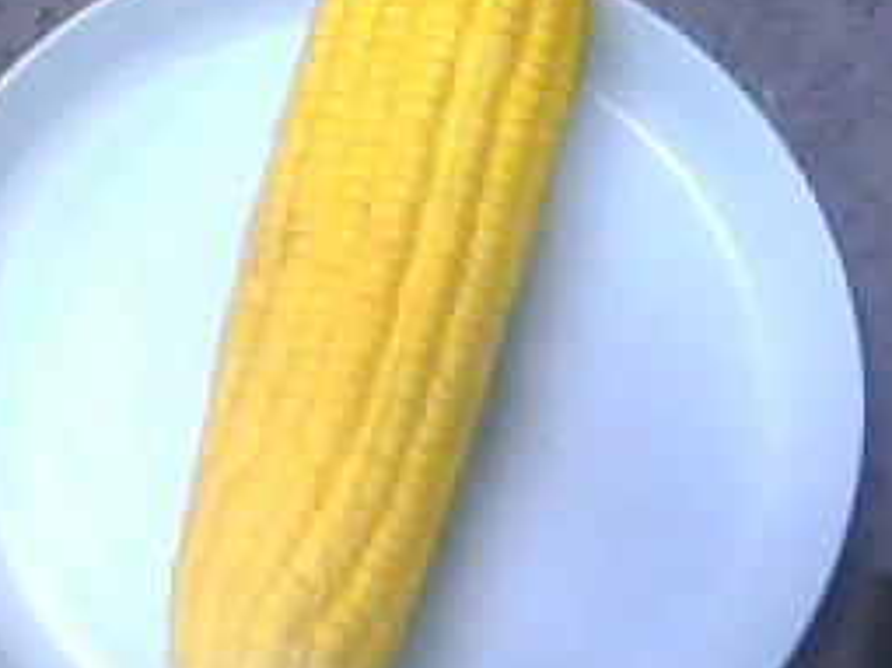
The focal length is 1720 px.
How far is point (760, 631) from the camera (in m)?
0.308
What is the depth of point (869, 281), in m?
0.342
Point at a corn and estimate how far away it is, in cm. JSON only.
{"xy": [369, 382], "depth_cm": 29.1}
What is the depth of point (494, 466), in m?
0.332
